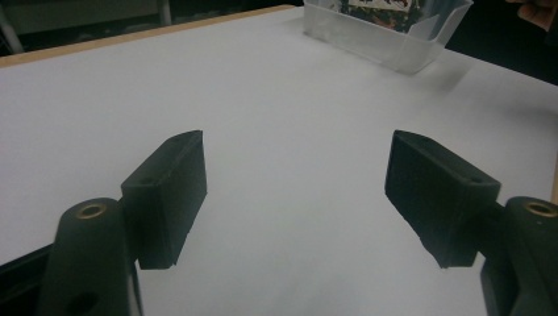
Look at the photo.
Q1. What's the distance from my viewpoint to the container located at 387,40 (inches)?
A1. 16.4

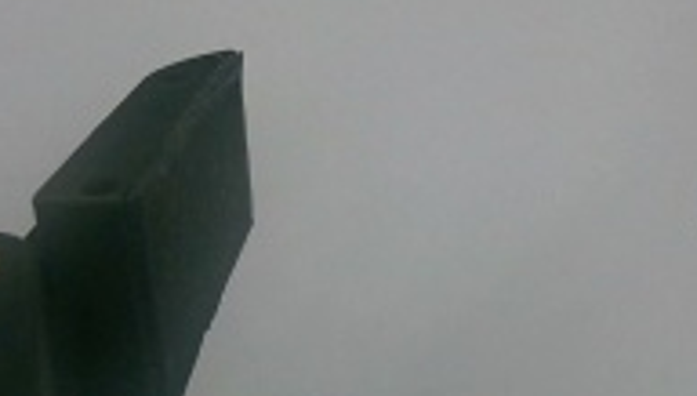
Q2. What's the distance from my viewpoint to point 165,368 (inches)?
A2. 3.2

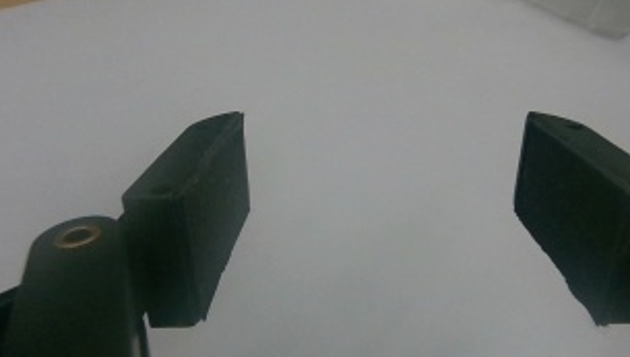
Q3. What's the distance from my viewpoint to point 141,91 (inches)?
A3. 11.1

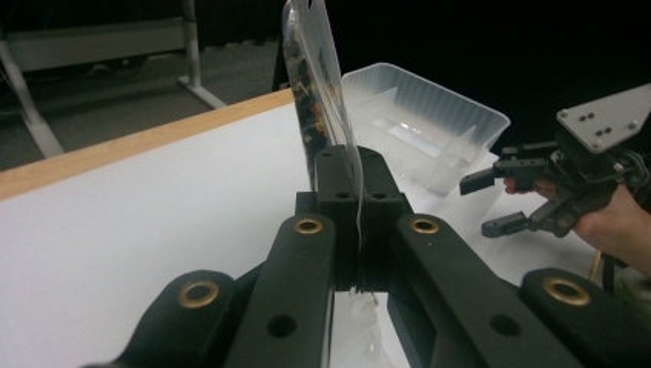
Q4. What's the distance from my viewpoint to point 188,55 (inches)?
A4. 70.0

